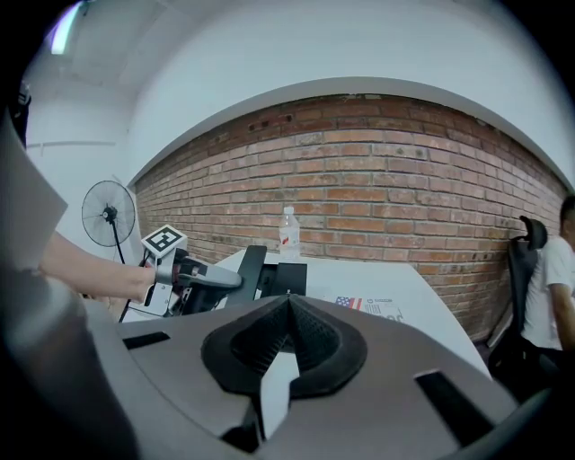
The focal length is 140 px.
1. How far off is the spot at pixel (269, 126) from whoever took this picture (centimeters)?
around 54.3 cm
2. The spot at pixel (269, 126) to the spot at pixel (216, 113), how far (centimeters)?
around 26.0 cm
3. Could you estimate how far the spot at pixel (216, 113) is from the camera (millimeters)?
around 470 mm
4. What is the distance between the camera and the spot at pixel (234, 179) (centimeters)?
around 66.1 cm
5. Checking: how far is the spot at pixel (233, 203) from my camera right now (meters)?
around 0.693 m
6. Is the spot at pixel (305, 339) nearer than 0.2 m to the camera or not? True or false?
true
